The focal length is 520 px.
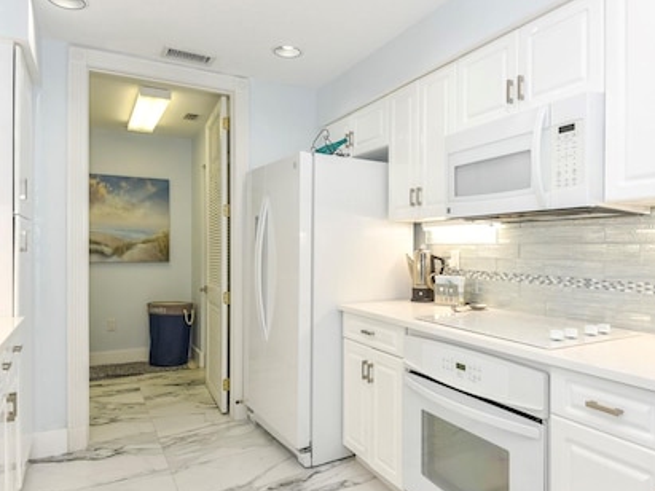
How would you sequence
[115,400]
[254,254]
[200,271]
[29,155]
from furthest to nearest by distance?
[200,271]
[115,400]
[254,254]
[29,155]

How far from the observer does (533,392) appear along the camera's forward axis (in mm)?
1590

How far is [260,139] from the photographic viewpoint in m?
3.71

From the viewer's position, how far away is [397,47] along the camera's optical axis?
2819mm

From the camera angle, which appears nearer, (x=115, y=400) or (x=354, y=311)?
(x=354, y=311)

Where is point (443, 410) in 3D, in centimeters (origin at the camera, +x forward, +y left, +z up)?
(199, -45, -64)

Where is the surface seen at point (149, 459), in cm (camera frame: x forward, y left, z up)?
(302, 97, -118)

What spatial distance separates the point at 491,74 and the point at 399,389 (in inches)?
56.8

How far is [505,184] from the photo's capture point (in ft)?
6.68

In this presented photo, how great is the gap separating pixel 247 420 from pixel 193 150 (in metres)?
3.21

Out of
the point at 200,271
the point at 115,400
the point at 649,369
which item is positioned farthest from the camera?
the point at 200,271

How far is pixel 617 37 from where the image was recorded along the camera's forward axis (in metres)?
1.62

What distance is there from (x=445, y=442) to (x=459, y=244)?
3.79 ft

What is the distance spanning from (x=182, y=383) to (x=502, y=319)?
3.29 metres

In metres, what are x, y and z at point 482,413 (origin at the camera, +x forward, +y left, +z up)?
(1.77, -0.54, -0.58)

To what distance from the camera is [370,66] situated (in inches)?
123

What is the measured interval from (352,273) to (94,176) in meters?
3.57

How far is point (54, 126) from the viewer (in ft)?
10.4

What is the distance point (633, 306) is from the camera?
1872 mm

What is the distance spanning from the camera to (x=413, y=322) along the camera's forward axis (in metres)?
2.19

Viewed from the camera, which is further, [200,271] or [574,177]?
[200,271]

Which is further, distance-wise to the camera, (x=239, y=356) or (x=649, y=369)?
(x=239, y=356)

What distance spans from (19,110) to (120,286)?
132 inches
